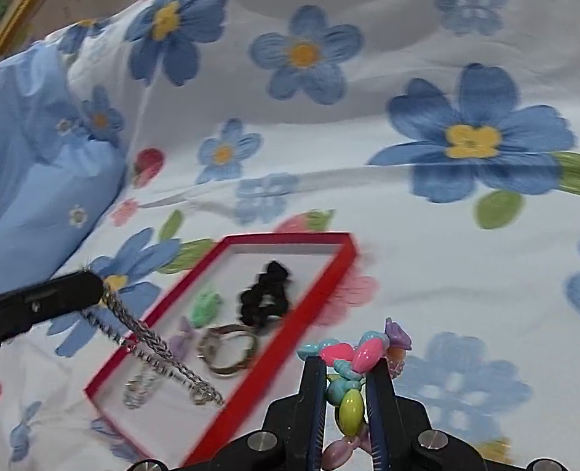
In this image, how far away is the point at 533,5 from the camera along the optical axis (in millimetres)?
390

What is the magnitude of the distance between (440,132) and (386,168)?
112 millimetres

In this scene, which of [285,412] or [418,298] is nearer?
[285,412]

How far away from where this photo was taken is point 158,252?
0.60 meters

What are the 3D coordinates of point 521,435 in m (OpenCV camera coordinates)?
(0.141, 0.123, 0.179)

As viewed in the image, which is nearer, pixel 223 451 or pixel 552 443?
pixel 223 451

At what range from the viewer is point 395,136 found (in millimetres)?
536

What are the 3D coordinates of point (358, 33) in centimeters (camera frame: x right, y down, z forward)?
(9.6, -31.8, 52.6)

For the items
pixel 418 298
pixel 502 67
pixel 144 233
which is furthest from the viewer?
pixel 144 233

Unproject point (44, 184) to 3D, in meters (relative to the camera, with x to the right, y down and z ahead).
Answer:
(-0.599, -0.136, 0.775)

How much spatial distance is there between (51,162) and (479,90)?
3.140 feet

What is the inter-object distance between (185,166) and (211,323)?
1.392 feet

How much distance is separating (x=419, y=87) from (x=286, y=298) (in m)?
0.38

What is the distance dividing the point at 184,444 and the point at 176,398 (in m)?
0.06

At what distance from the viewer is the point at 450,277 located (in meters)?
0.31

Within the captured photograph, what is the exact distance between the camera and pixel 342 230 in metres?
0.44

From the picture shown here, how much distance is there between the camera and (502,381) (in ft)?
0.71

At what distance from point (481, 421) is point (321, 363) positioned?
164 mm

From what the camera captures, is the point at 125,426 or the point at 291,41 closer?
the point at 125,426

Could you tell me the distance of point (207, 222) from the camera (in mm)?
608

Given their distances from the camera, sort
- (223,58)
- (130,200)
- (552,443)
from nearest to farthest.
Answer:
(552,443), (223,58), (130,200)

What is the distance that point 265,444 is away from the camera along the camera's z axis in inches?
2.97

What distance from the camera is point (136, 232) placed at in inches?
27.15
